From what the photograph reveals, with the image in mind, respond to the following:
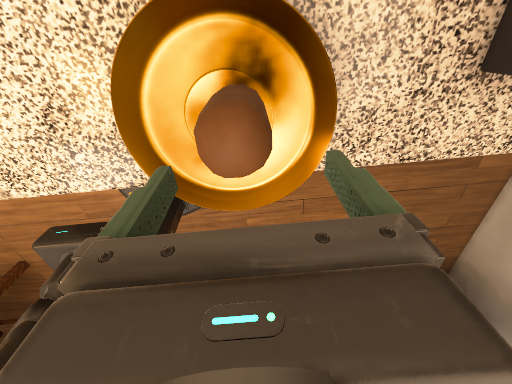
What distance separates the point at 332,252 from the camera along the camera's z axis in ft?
0.22

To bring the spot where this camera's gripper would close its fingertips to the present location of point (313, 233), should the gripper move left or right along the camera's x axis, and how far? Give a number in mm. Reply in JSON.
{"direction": "right", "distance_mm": 24}

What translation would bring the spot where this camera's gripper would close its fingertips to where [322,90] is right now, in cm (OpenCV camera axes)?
(10.6, -13.8, 17.3)

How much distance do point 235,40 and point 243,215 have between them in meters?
1.45

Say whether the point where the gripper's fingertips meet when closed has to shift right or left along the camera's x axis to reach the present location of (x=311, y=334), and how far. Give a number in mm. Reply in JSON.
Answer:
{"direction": "right", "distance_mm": 17}

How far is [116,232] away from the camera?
101 millimetres

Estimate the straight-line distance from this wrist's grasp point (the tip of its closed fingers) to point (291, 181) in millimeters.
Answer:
266

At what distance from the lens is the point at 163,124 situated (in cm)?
37.6

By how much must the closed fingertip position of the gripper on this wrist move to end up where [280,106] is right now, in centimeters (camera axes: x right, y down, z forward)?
(4.6, -12.7, 20.7)

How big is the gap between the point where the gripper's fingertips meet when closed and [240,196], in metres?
0.28

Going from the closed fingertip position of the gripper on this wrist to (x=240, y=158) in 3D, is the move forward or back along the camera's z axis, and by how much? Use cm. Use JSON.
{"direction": "forward", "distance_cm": 6.6}

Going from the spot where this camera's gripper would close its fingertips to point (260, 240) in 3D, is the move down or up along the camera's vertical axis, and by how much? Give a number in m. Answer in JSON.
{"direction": "down", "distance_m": 0.032}

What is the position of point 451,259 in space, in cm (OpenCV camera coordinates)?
(185.6, 64.1, 209.5)

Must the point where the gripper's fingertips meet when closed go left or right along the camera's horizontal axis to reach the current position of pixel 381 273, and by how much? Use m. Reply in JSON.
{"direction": "right", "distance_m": 0.038}

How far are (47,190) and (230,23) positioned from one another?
1.586 ft

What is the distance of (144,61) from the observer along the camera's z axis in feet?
1.04

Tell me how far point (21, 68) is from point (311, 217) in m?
1.66

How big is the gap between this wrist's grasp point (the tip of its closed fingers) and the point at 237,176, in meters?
0.10

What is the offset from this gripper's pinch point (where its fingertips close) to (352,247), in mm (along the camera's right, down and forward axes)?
(34, 33, -96)

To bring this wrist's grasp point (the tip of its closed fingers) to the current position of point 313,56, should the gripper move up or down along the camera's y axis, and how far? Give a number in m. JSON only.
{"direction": "up", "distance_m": 0.173}
